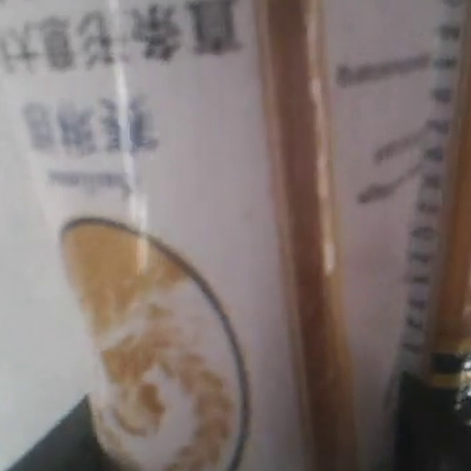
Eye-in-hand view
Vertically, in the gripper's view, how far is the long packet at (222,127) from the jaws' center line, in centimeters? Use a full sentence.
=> In the tool frame, the up-or-down offset from the tool line to the long packet at (222,127) is 6.2 cm up.
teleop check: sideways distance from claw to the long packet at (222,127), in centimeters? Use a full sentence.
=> Measured sideways from the fingers, the position of the long packet at (222,127) is 0.4 cm left.
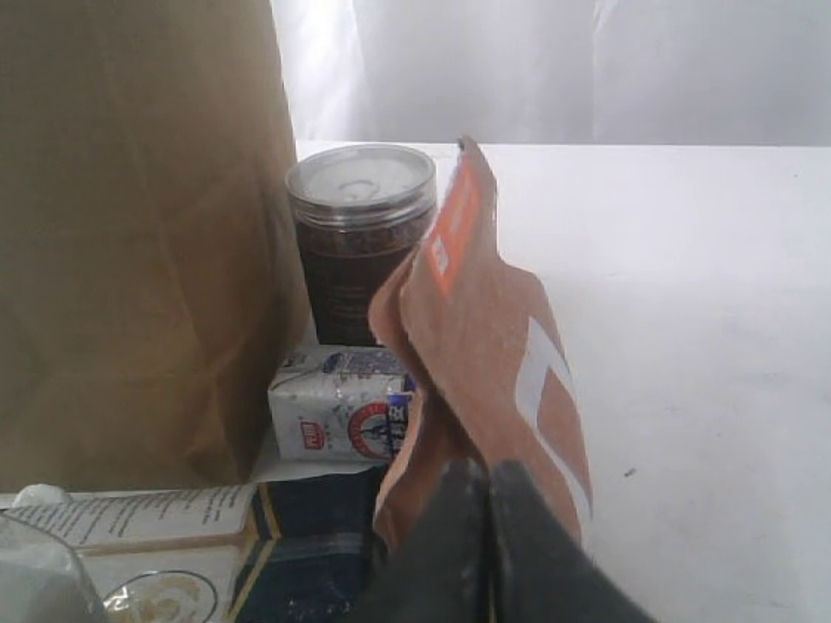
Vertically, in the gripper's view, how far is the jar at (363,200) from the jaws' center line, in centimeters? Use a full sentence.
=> In the tool frame, the up-or-down offset from the tool line to the jar at (363,200) is 0.9 cm up.
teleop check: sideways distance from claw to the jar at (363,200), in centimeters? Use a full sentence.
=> Measured sideways from the fingers, the position of the jar at (363,200) is 5.0 cm left.
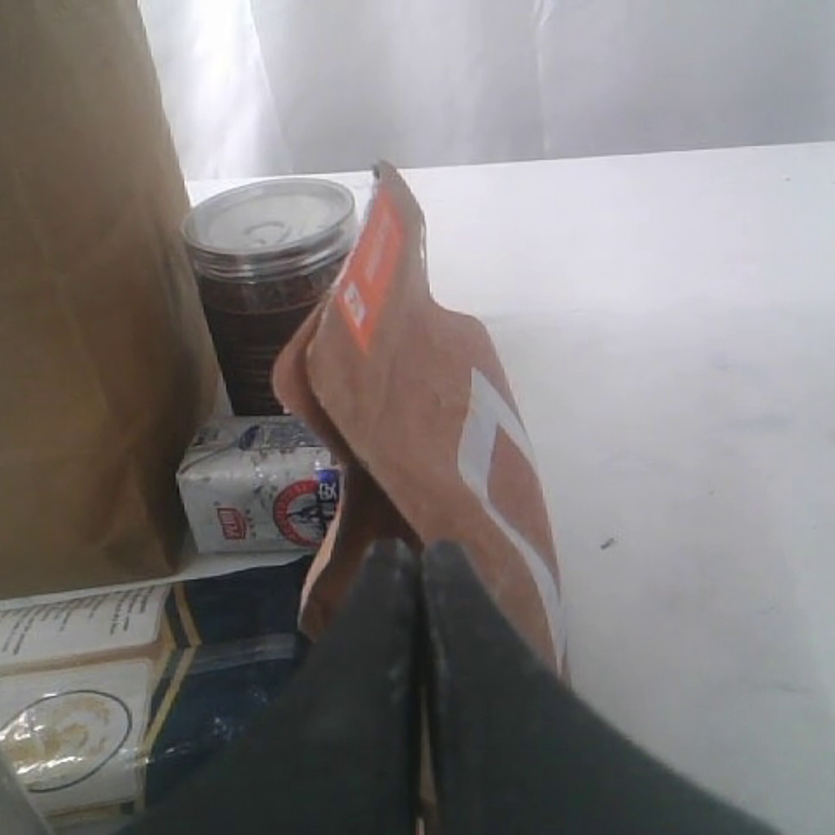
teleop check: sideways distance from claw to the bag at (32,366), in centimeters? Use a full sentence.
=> Measured sideways from the fingers, the position of the bag at (32,366) is 12.6 cm left.
